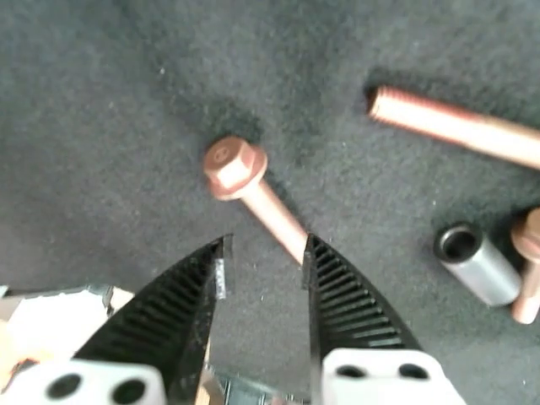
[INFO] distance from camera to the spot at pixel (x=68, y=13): 10.5 centimetres.
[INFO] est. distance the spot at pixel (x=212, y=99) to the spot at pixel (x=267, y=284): 9.5 centimetres.
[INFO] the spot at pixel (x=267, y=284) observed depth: 17.7 centimetres.
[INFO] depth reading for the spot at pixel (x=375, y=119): 10.7 centimetres.
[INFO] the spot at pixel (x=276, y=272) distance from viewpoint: 16.8 centimetres.
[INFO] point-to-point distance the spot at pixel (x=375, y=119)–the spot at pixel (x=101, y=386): 9.0 centimetres.
